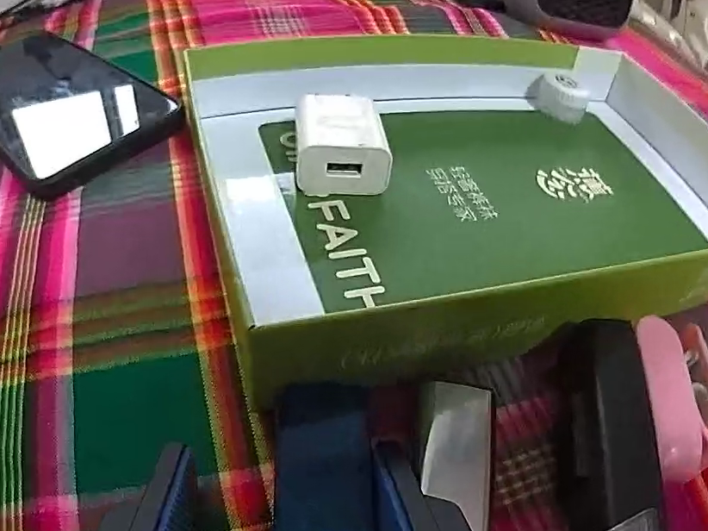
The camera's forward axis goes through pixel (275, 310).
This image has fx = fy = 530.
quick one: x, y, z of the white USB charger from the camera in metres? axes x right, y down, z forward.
(0.022, -0.058, 0.171)
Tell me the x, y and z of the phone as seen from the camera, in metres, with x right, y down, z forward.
(-0.104, -0.097, 0.215)
